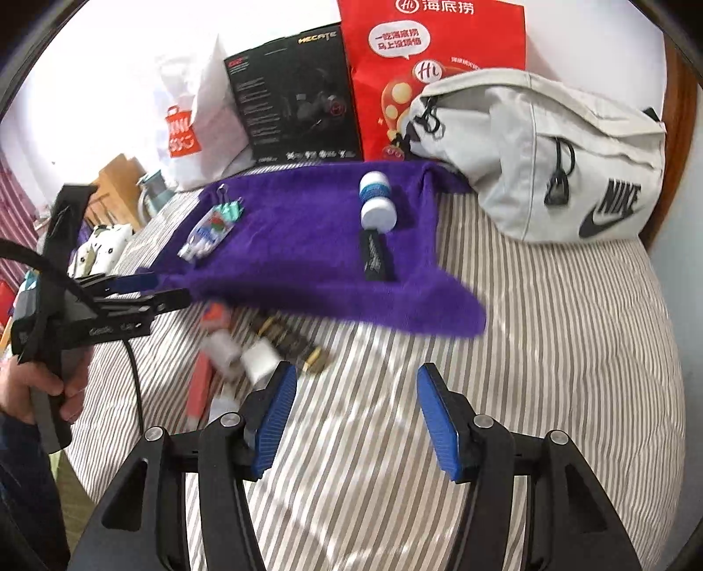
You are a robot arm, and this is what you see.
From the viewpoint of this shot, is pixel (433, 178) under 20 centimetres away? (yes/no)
no
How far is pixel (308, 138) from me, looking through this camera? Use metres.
0.381 metres
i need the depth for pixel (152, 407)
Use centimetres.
19.7 centimetres
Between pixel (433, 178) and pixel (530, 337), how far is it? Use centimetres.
21.6 centimetres
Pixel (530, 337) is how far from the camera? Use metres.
0.193 metres
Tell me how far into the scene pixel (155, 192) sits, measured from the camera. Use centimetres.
48.9 centimetres
